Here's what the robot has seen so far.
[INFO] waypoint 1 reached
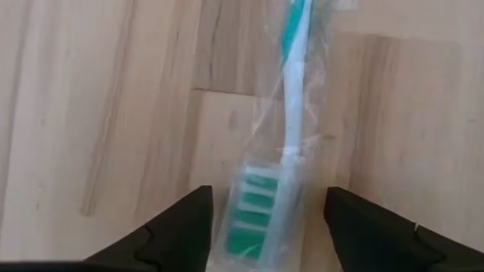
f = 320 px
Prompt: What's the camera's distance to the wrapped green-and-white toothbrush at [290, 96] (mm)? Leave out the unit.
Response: 104

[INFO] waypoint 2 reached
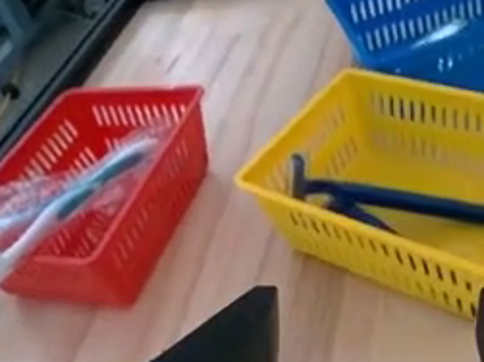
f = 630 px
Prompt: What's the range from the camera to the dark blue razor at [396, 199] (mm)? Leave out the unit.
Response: 334

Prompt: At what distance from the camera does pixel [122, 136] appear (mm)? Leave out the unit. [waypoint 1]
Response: 108

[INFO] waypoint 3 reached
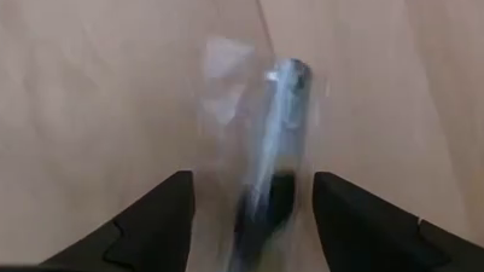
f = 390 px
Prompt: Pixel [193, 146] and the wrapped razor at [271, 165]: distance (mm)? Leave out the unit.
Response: 22

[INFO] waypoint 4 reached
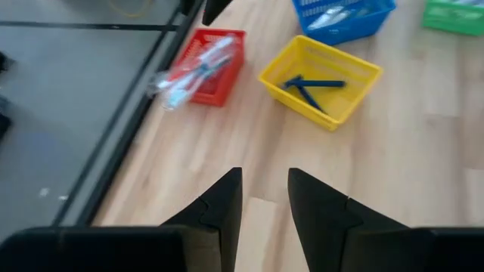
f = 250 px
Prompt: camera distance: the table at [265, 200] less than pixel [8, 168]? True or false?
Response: True

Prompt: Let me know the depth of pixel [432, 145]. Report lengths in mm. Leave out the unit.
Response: 341

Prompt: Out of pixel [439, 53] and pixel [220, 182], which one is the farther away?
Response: pixel [439, 53]

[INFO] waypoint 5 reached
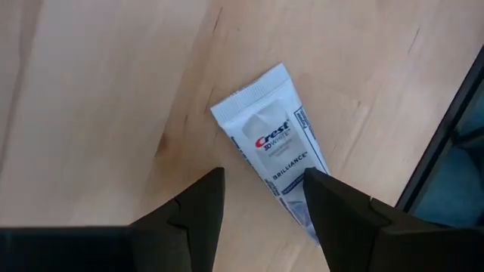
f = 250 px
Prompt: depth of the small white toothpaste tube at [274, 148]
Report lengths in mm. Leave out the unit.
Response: 103

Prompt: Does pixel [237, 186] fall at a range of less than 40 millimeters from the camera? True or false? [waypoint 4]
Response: False

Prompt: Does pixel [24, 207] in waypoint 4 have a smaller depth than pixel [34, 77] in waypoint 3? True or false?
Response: False

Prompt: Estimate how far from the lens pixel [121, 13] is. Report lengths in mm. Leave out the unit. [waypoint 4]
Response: 2277

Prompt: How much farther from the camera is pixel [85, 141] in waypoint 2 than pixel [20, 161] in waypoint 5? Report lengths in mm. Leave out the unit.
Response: 383

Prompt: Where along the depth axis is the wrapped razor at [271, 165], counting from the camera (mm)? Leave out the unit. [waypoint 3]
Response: 109

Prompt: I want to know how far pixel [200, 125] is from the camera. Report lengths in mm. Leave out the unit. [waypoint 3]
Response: 106

